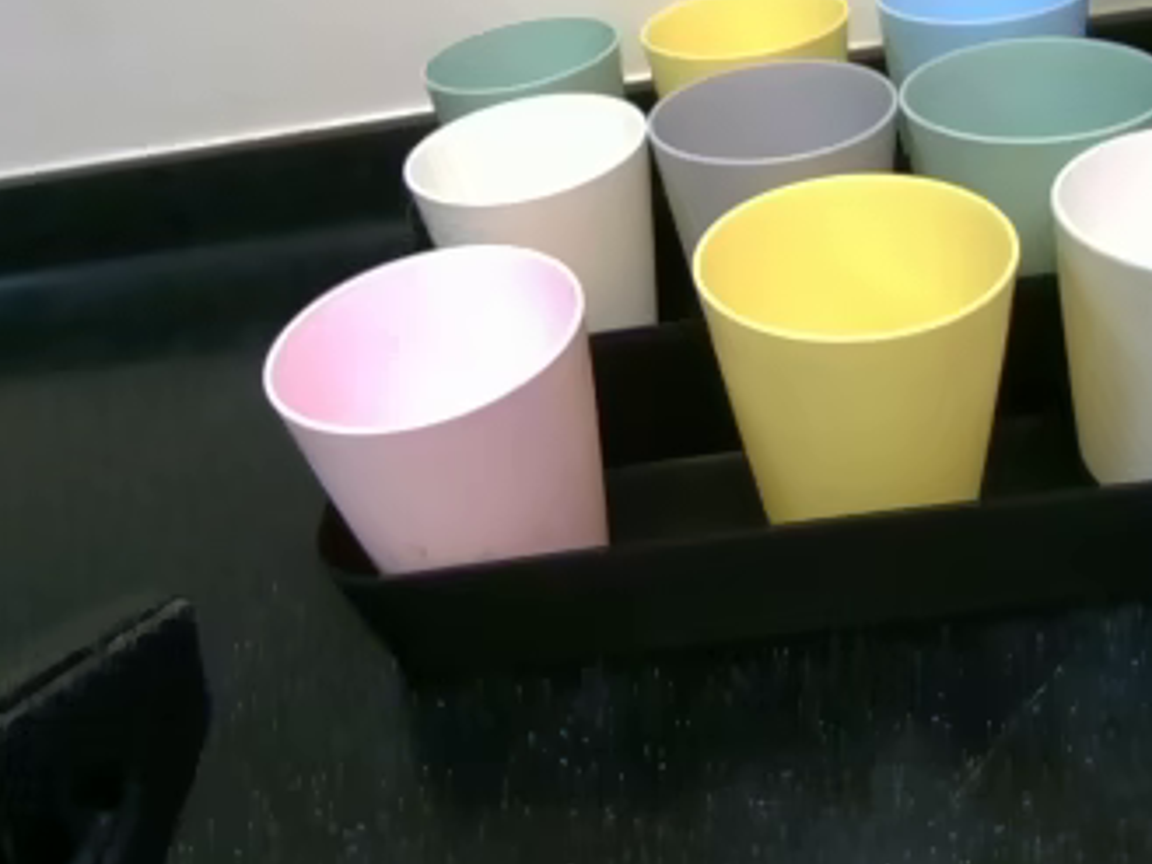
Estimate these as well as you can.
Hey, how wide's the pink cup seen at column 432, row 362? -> around 7.1 centimetres
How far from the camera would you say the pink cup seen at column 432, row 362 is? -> around 31.3 centimetres
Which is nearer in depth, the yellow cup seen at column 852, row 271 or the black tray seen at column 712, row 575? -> the black tray
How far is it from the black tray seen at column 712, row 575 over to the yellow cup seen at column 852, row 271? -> around 9.8 centimetres
